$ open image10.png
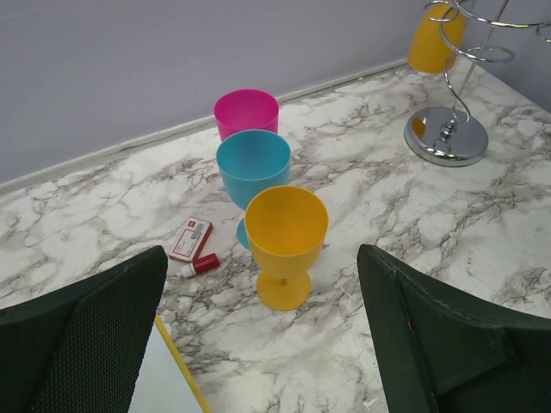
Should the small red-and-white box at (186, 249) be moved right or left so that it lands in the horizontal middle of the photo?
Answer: right
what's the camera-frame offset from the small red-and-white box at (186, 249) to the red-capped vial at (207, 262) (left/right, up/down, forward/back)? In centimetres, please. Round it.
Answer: right 3 cm / down 2 cm / back 1 cm
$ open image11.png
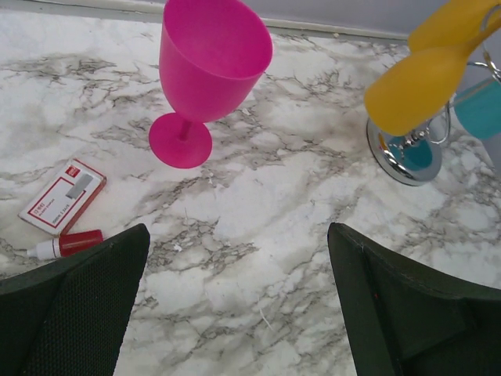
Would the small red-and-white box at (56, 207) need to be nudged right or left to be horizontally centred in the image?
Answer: right
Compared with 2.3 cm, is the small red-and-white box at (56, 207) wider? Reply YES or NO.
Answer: YES
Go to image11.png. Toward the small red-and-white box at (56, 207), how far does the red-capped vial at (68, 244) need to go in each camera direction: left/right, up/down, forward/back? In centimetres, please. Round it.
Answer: left 2 cm / up 3 cm / forward 1 cm
